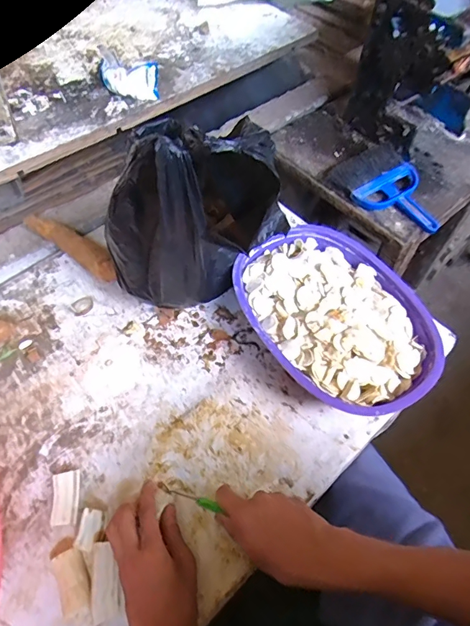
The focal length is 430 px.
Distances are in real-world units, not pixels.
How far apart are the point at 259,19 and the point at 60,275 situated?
90.1 centimetres

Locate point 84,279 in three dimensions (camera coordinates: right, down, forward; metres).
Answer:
(-0.240, -0.054, 0.685)

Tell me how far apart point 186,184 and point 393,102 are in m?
0.728

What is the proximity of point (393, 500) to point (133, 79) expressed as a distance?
881mm

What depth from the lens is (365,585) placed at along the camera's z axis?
361 millimetres

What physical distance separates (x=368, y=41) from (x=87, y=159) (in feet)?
3.677

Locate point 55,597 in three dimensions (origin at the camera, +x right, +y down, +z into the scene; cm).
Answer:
(-18.8, 29.8, 45.0)

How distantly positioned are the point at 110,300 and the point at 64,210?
8.89 inches

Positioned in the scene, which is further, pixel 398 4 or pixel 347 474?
pixel 398 4

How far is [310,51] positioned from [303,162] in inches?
16.41

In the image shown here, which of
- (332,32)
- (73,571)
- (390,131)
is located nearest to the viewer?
(73,571)

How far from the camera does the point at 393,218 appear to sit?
0.750 m

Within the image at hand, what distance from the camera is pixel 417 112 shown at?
909mm

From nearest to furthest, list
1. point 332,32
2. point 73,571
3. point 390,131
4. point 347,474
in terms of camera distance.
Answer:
point 73,571 → point 347,474 → point 390,131 → point 332,32

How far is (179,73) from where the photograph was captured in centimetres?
96.8

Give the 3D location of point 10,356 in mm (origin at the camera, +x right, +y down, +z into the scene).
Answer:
(-319, 61, 612)

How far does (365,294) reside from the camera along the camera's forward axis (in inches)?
23.72

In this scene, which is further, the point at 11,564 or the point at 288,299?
the point at 288,299

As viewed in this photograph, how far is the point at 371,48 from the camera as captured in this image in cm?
74.4

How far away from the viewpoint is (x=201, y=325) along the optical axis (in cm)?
64.2

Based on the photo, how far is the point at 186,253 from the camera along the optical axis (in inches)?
19.57

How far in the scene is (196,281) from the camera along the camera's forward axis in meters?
0.547

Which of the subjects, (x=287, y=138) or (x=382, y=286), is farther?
(x=287, y=138)
